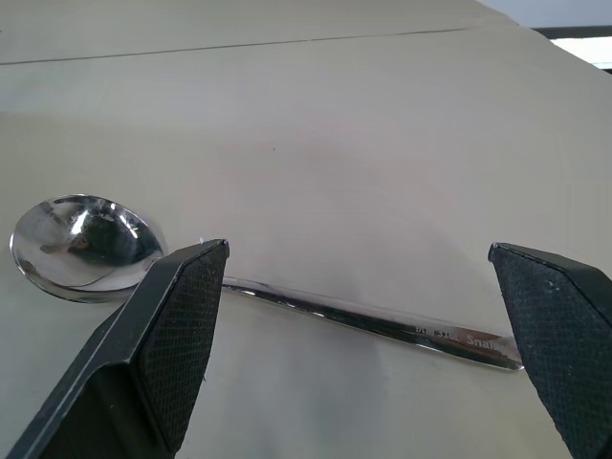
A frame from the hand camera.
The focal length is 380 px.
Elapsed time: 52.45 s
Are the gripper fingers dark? Yes, the gripper fingers are dark.
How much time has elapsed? The elapsed time is 52.45 s.
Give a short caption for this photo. Shiny metal spoon on a pale table
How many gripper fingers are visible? Two gripper fingers
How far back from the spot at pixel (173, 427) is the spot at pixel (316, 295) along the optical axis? ~2.6 inches
